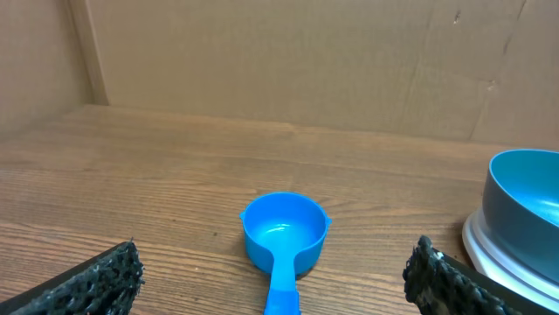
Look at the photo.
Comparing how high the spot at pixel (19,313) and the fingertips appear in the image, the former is lower.
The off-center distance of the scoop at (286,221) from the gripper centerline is 0.7 centimeters to the right.
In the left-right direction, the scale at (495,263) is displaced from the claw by 21.4 centimeters to the right.
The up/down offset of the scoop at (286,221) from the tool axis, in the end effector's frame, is 14.3 centimeters down.
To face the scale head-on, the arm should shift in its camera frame down.
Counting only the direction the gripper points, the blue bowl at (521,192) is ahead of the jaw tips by 21.1 centimeters.
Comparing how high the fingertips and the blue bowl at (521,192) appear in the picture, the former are lower.
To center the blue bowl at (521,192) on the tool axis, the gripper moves 28.4 centimeters to the right and 11.0 centimeters down.
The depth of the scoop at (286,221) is 33.6 centimeters.
